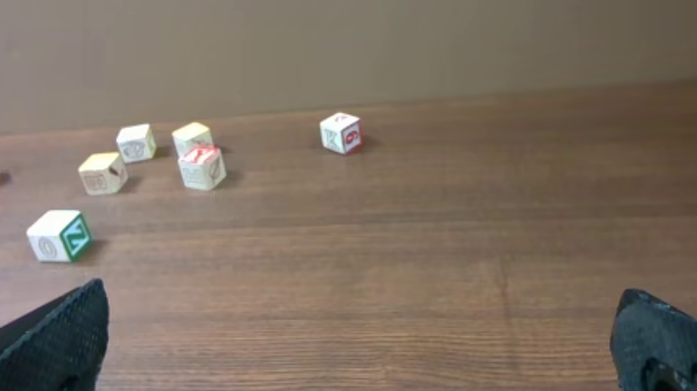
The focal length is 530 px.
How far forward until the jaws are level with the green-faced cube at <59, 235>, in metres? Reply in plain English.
The axial distance from the jaws to the green-faced cube at <59, 235> is 0.259 m.

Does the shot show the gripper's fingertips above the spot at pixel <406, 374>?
Yes.

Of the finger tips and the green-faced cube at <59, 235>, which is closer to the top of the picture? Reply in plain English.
The green-faced cube at <59, 235> is closer to the top edge than the finger tips.

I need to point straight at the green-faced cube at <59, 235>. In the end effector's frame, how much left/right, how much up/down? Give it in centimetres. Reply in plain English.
In the end effector's frame, pointing the fingers straight at the green-faced cube at <59, 235> calls for a shift of 23.7 cm to the left and 17.8 cm down.

